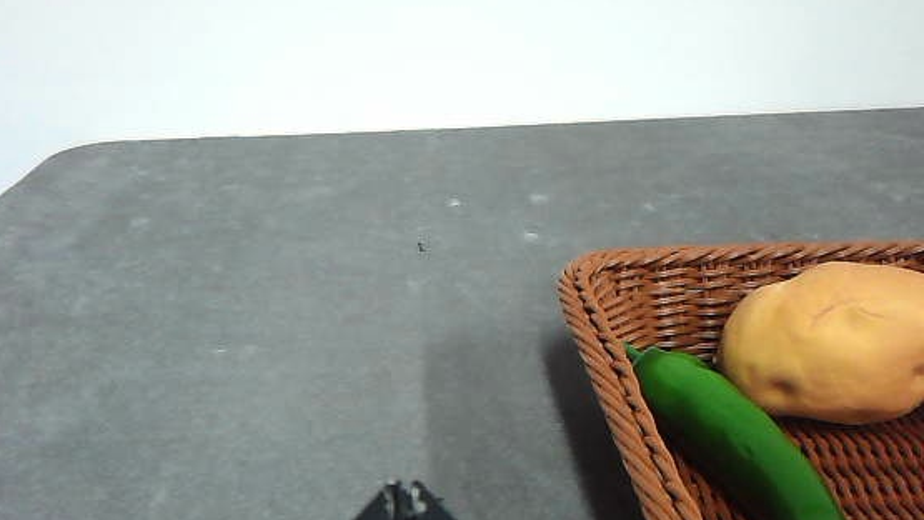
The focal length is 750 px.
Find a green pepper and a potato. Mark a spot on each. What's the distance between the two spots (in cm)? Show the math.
Green pepper: pixel (715, 424), depth: about 28.1 cm
Potato: pixel (826, 344), depth: about 28.7 cm
Difference across the image: about 5.3 cm
Depth difference = 28.7 - 28.1 = 0.6 cm
Distance = sqrt(difference across the image^2 + depth difference^2) = sqrt(5.3^2 + 0.6^2) = 5.3 cm
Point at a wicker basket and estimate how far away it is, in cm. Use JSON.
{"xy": [645, 295], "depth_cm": 35.2}
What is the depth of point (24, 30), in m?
0.687
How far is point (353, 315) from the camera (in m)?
0.438
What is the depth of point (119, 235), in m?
0.547
